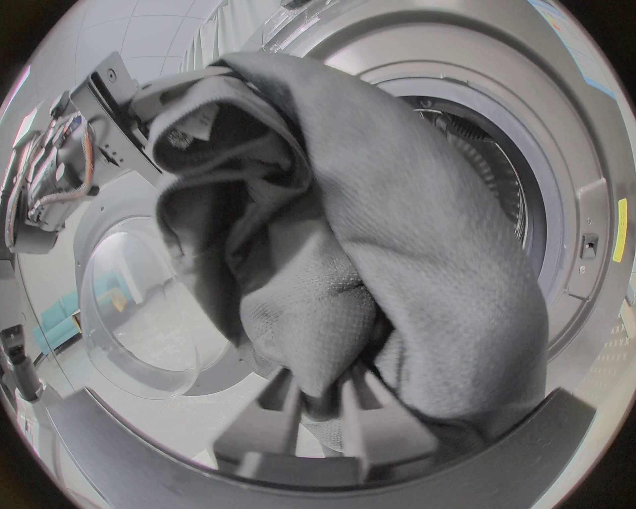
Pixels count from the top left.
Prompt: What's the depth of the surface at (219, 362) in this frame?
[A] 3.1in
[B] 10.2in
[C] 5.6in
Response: B

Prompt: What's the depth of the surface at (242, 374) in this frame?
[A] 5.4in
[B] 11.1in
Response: B

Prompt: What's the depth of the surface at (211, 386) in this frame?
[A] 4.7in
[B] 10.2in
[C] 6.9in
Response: B

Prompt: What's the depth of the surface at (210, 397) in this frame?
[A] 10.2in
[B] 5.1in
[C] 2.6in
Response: A

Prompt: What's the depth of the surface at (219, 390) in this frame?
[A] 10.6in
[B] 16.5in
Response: A

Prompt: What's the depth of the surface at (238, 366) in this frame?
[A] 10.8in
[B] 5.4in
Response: A

